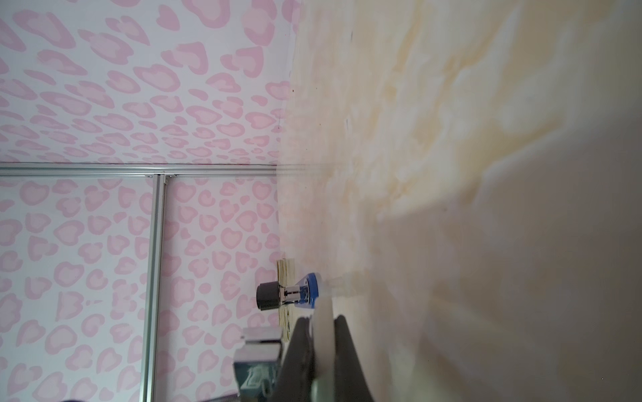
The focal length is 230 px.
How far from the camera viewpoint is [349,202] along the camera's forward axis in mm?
152

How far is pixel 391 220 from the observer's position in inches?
4.09

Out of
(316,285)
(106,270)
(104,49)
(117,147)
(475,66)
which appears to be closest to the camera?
(475,66)

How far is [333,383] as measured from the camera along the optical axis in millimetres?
71

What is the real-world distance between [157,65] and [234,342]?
739 millimetres

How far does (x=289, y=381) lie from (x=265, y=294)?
194 mm

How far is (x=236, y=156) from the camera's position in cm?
76.2

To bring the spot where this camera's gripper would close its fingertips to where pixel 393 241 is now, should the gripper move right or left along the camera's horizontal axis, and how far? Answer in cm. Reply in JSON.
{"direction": "right", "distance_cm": 3.5}

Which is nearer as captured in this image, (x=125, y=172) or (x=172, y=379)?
(x=172, y=379)

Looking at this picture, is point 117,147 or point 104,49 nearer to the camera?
point 104,49

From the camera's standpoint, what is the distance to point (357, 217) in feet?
0.458

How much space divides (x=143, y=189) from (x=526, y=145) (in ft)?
3.143

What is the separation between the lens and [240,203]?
0.830 metres

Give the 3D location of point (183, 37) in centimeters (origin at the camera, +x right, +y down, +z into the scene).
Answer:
(-21.7, -24.5, 35.6)

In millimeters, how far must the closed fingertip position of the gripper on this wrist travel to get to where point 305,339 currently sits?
17

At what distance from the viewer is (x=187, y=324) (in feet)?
2.352

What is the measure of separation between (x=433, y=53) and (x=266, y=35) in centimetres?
37.3

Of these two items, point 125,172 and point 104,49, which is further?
point 125,172

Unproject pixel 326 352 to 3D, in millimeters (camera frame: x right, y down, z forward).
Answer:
(3, 48, 76)

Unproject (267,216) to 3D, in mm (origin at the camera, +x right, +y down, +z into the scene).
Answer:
(-194, 52, 845)

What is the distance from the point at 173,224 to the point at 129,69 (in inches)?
19.15

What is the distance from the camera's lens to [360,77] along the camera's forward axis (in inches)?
5.09

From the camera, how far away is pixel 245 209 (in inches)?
32.69

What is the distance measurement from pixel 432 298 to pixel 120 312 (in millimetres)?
926

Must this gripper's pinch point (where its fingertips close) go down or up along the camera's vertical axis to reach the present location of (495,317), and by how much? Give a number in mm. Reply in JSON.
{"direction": "up", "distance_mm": 22}

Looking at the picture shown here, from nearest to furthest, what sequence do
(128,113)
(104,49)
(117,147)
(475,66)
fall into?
(475,66), (104,49), (128,113), (117,147)

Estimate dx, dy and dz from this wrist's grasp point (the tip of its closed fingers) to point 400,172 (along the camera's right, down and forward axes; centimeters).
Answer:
(3.6, -6.2, 0.1)
